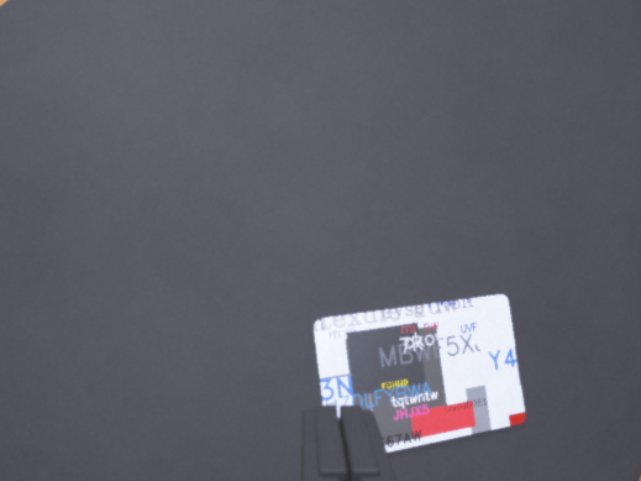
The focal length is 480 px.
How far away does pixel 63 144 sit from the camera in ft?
0.555

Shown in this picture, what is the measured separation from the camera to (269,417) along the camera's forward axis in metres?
0.174

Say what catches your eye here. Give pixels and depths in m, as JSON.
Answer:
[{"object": "card", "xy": [424, 369], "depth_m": 0.191}]

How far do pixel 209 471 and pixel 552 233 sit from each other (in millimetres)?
174

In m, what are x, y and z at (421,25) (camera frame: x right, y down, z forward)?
(0.044, -0.093, 0.214)

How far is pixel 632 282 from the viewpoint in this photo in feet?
0.735

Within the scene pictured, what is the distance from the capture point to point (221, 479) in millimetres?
167

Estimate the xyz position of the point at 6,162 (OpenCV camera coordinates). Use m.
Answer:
(-0.107, -0.026, 0.164)

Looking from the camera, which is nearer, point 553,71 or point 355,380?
point 355,380

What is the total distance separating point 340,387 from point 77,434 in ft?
0.304

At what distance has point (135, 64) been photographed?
17.9 centimetres

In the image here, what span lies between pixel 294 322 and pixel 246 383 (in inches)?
1.13

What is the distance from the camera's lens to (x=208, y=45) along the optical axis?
188 millimetres

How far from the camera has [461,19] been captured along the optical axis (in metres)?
0.219

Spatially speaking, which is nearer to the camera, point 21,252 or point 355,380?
point 21,252

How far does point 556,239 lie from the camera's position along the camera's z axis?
216mm
